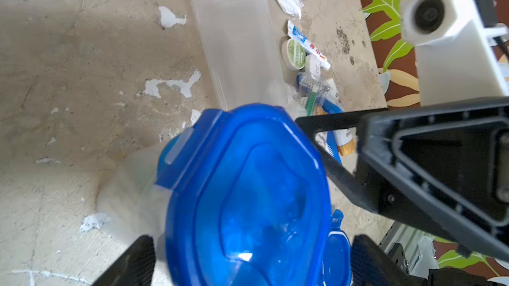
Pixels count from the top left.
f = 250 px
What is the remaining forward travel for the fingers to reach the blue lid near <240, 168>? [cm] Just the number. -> 1.5
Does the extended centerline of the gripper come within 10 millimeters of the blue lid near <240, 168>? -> no
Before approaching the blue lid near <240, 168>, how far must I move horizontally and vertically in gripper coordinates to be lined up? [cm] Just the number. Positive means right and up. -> (-0.7, 2.4)
